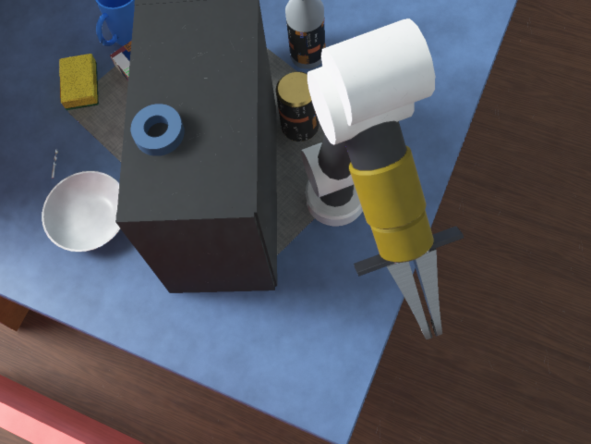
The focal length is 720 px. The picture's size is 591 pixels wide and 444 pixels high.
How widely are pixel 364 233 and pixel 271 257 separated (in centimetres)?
19.7

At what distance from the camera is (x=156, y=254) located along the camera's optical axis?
0.987m

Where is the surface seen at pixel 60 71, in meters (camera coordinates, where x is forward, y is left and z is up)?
(1.298, 0.430, 0.275)

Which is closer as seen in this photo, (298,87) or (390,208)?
(390,208)

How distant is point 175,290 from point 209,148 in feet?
1.058

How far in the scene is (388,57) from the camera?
64.0 cm

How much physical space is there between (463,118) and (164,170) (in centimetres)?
57.9

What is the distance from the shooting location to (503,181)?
200.0 centimetres

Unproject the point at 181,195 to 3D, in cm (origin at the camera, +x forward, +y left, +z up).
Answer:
(88.5, 14.1, 3.3)

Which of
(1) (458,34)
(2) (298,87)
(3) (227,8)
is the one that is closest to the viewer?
(3) (227,8)

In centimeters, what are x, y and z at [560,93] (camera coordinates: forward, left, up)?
(209.3, -75.2, 36.4)

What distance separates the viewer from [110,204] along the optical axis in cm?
122.0

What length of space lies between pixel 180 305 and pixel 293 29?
496 mm

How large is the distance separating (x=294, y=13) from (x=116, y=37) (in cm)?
35.7

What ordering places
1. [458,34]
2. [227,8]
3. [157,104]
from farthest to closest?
1. [458,34]
2. [227,8]
3. [157,104]

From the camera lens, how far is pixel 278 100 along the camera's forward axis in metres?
1.151

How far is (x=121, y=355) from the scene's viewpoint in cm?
187.6

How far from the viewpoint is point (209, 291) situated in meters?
1.151

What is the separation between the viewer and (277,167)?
1231 mm

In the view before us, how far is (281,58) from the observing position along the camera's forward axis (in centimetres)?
131.7

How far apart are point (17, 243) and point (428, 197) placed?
2.288 feet

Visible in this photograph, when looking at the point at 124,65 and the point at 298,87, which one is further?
the point at 124,65

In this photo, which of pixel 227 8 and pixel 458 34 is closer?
pixel 227 8
